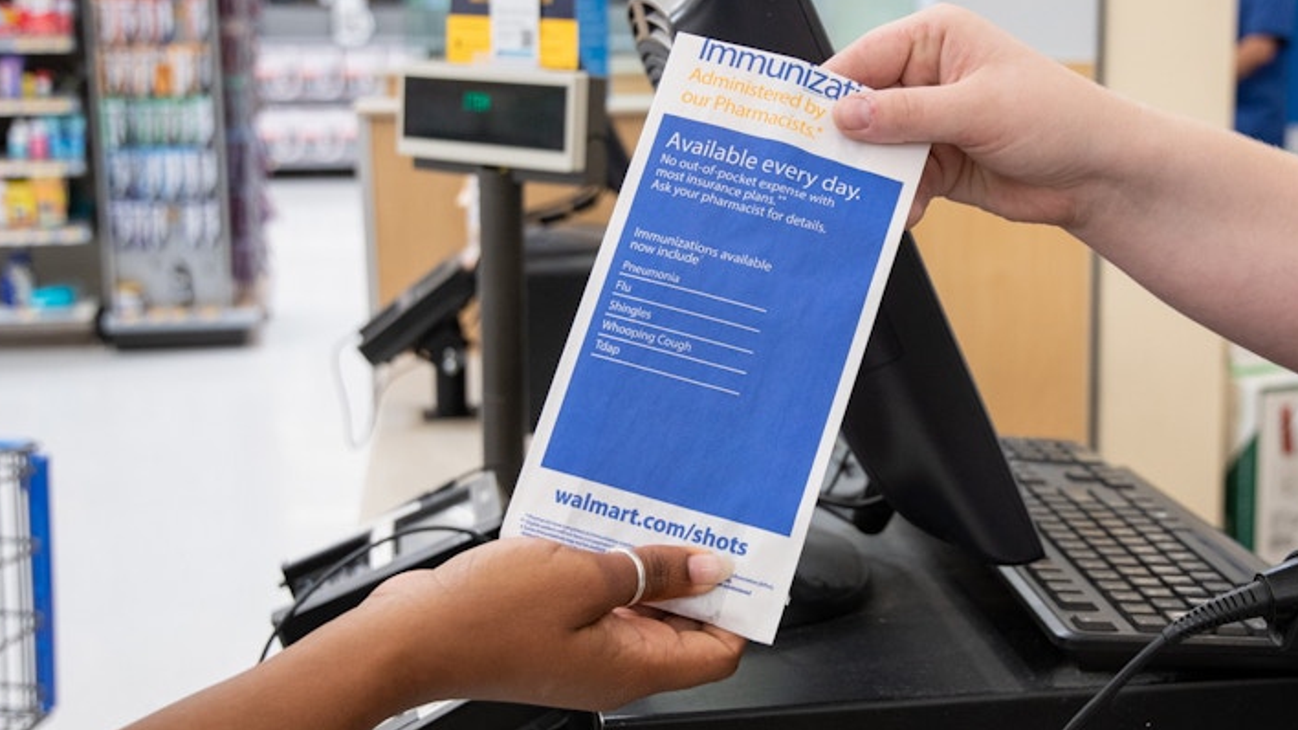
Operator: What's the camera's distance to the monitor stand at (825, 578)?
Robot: 127.3 cm
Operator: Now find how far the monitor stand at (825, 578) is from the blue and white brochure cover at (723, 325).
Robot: 22.7 cm
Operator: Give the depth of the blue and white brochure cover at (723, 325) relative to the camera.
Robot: 109.7 cm
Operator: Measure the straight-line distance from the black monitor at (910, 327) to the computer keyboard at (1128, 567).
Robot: 20.0 cm
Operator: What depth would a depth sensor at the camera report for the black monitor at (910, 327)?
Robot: 120.6 cm
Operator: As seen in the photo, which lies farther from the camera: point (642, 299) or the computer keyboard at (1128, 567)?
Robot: the computer keyboard at (1128, 567)
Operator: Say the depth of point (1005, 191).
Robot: 124.7 cm
